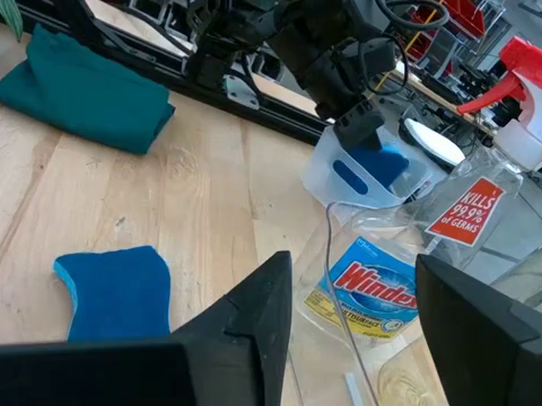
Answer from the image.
> how far in front of the tool tip is the blue cloth near (114, 294), along the approach
In inches, please.
Around 4.3 inches to go.
> With depth held fixed, what translation aligns the gripper with the blue cloth near (114, 294) in inches?
Move 5.9 inches left and 3.4 inches down to align with the blue cloth near (114, 294).
> how far to the teal folded cloth near (79, 87) from gripper tips in each direction
In inches, please.
Roughly 9.8 inches left, 1.5 inches up and 10.8 inches forward.
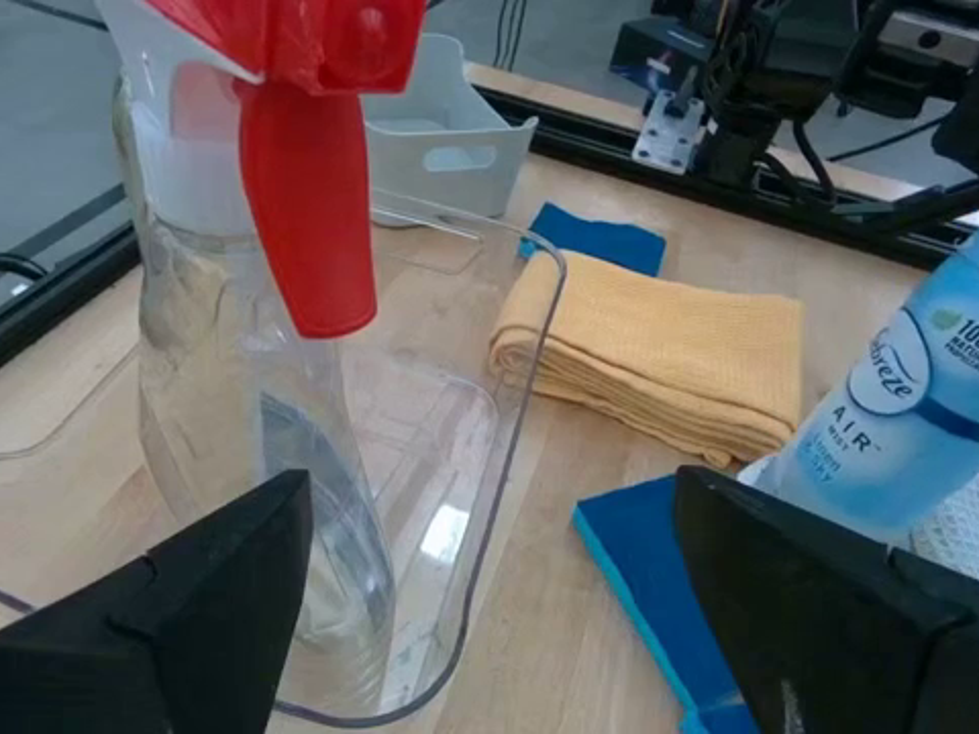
> how far in front of the tool tip is the red-trigger bottle near (249, 347), along the approach
In inches, please.
Around 1.4 inches to go.
> With depth held fixed, what translation aligns the gripper with the red-trigger bottle near (249, 347) in inches?
Move 1.9 inches left and 0.5 inches up to align with the red-trigger bottle near (249, 347).
> how far to the blue sponge near (647, 561) from gripper tips in each direction
In inches, please.
Roughly 3.8 inches right, 5.4 inches down and 6.7 inches forward.
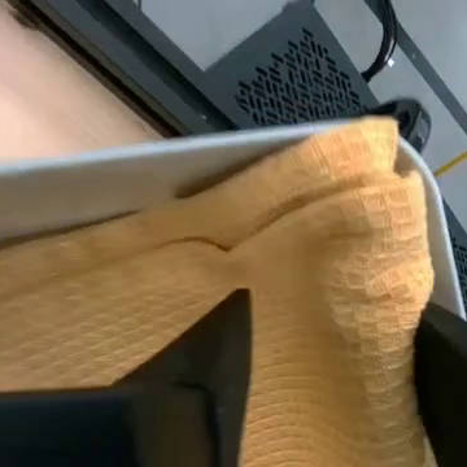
> how far in front of the tool tip is the orange waffle-textured cloth near (132, 323), along the approach
In inches, please.
Around 0.4 inches to go.
> With depth held fixed, what translation aligns the gripper with the orange waffle-textured cloth near (132, 323) in inches?
Move 2.2 inches left and 0.5 inches down to align with the orange waffle-textured cloth near (132, 323).
